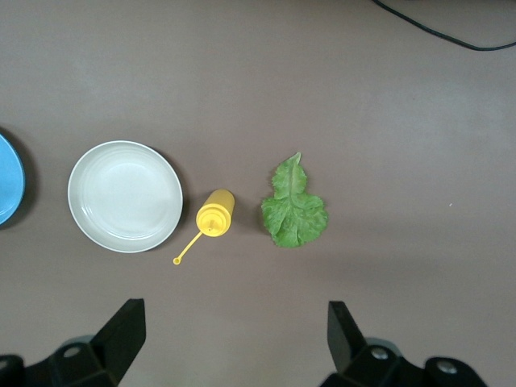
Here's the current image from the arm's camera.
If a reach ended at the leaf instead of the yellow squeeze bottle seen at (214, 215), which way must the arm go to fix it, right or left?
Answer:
Left
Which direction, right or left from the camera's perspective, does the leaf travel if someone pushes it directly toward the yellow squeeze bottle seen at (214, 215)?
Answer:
Left
